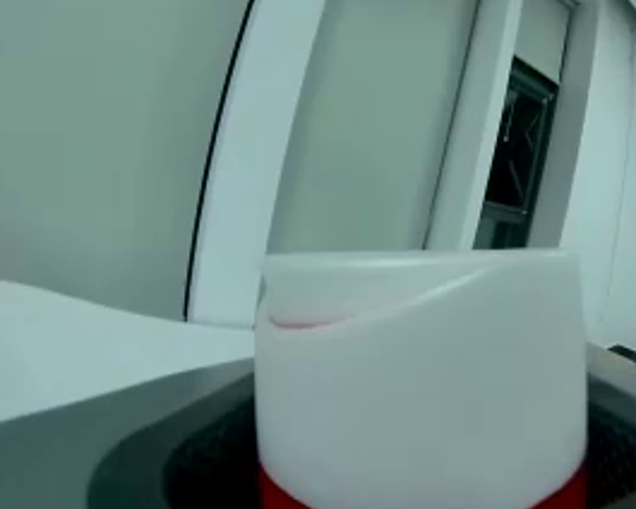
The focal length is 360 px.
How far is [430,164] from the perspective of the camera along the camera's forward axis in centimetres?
153.2

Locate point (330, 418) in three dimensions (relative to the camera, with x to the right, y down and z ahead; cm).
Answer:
(0.2, 3.5, 7.7)

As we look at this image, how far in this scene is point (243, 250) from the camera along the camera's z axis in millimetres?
1195

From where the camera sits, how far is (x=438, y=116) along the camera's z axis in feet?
4.818

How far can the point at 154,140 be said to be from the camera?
43.82 inches

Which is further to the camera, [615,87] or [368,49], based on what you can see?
[615,87]

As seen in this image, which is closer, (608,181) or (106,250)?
(106,250)

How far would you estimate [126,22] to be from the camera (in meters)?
0.959

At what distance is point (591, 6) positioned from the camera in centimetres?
145.6

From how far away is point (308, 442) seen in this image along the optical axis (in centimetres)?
8.1

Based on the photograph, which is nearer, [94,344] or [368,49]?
[94,344]

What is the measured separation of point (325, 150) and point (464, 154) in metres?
0.630

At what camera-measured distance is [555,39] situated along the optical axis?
5.253 ft

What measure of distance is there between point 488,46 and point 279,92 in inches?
39.60

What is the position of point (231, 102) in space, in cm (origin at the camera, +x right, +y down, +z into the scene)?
(-27.2, -43.9, 103.3)

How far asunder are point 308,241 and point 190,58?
0.774 meters

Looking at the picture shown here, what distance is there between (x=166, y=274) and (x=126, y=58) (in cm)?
70.2
